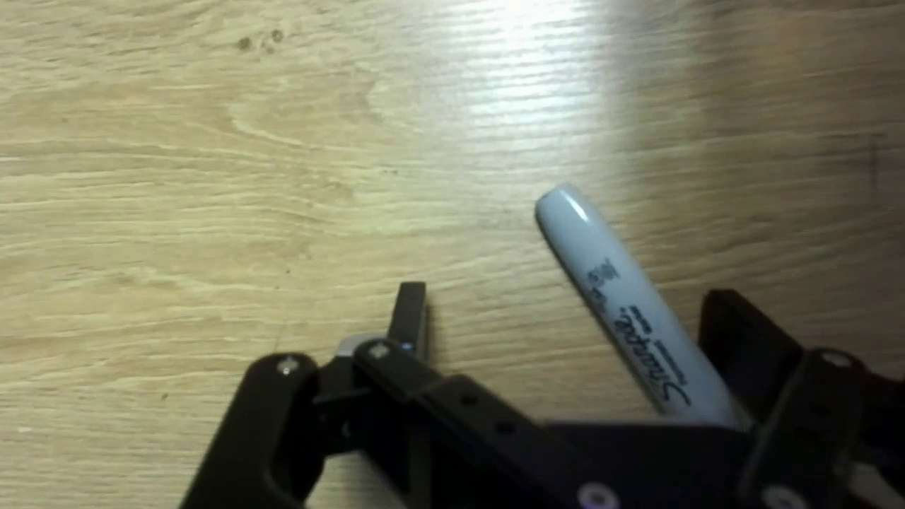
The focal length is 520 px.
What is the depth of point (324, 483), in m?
0.182
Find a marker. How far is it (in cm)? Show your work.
Position in the image: (636, 310)
Opposite edges: (609, 337), (662, 298)
Span in pixels = sqrt((662 - 609)^2 + (337 - 298)^2) = 66 px
Physical span ≈ 1.9 cm
Distance from the camera = focal length * physical span / span in pixels = 520 * 1.9 / 66 = 15.0 cm
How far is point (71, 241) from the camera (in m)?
0.187
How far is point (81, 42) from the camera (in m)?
0.182
